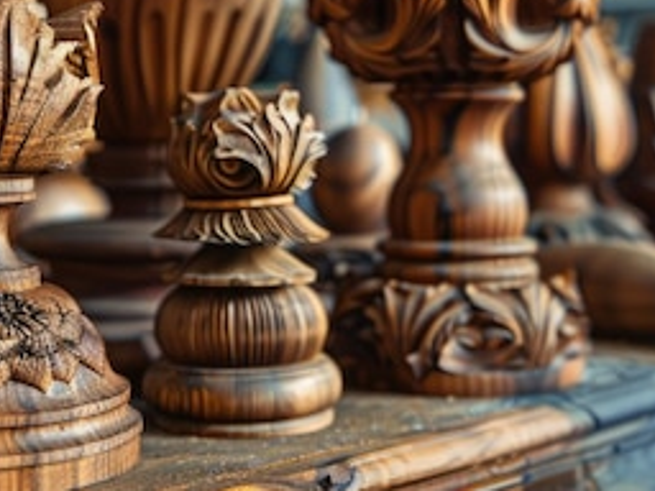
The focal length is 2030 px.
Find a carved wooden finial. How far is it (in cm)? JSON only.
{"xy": [244, 274], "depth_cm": 65.4}
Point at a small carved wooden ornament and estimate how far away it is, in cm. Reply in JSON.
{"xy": [454, 62], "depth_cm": 72.0}
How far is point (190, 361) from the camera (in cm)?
66.0
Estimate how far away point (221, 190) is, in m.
0.651
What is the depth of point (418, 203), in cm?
73.3
